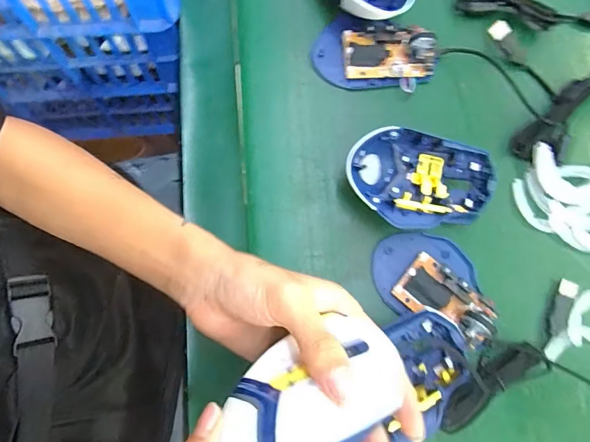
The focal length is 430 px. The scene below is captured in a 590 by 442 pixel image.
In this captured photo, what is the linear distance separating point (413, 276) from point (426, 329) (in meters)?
0.045

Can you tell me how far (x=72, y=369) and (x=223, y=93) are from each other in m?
0.262

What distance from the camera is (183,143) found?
1.191 ft

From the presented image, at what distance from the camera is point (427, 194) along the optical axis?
353 mm

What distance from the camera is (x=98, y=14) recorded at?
1.273 feet

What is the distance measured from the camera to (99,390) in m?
0.345

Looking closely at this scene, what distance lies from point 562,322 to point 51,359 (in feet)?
1.326

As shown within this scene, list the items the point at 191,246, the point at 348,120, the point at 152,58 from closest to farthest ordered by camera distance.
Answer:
the point at 191,246 → the point at 348,120 → the point at 152,58

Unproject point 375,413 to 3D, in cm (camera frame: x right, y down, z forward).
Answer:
(3.9, 9.3, 20.8)

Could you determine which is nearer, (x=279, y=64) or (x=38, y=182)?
(x=38, y=182)

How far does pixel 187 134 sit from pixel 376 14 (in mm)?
190

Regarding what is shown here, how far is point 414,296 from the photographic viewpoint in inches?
13.68

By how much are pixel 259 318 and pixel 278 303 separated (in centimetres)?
2.0

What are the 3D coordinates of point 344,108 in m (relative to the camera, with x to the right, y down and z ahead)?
(0.043, -0.101, 0.383)

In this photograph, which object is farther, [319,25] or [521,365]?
[319,25]

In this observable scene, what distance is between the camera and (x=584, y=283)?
0.365 meters

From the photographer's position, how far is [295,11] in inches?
15.57

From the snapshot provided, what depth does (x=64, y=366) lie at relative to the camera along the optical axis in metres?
0.324

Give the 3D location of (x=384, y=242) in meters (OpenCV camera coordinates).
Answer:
(0.075, 0.018, 0.361)

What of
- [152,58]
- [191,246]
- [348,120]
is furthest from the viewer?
[152,58]

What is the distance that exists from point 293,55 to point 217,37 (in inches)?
2.83

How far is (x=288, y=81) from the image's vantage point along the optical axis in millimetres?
384

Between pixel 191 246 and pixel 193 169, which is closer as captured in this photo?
pixel 191 246
